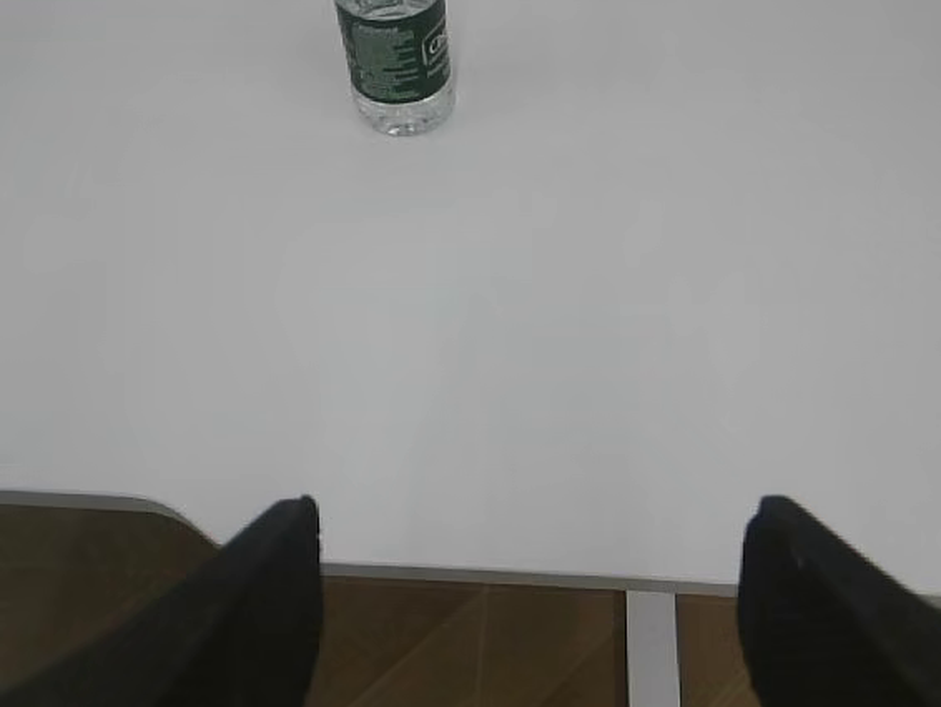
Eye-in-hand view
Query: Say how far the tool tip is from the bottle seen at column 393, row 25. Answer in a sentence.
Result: The gap from the gripper tips to the bottle seen at column 393, row 25 is around 367 mm.
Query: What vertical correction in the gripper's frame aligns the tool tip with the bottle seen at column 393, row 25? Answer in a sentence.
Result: In the gripper's own frame, the vertical correction needed to align with the bottle seen at column 393, row 25 is 52 mm up.
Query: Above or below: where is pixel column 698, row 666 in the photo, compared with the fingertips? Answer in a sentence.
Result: In the photo, pixel column 698, row 666 is below the fingertips.
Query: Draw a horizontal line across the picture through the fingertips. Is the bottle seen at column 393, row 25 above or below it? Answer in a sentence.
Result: In the picture, the bottle seen at column 393, row 25 is above the fingertips.
